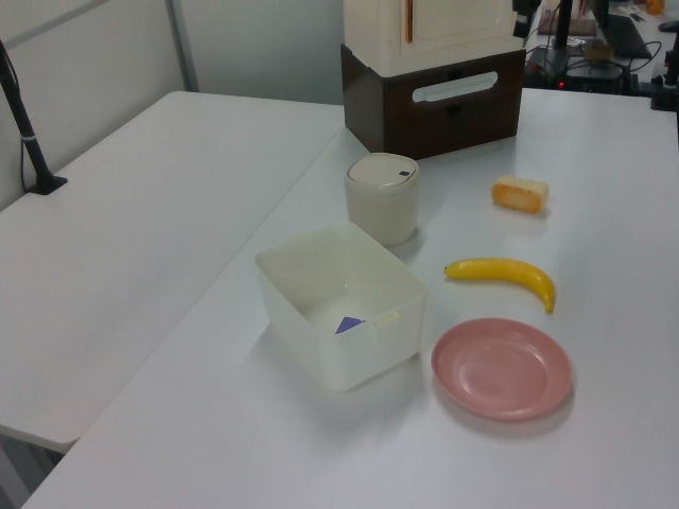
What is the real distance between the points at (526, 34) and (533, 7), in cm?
4.3
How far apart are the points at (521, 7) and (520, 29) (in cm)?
4.2
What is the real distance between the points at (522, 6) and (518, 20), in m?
0.030
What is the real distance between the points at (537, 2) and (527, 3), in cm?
5.4
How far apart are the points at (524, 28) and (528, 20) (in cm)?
1.2
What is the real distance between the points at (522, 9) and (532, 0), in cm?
2.0
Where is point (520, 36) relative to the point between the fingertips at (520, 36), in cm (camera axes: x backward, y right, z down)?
0.7, -0.2, 0.2
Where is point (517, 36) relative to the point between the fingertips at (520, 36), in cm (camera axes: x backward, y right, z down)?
0.4, -0.6, 0.1
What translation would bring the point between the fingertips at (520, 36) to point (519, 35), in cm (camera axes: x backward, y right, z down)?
0.7, -0.4, 0.1
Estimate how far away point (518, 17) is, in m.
1.020
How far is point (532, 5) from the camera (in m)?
1.000
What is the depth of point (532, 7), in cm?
100.1
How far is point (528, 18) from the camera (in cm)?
102.0
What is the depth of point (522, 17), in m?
1.017
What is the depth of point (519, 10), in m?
0.997
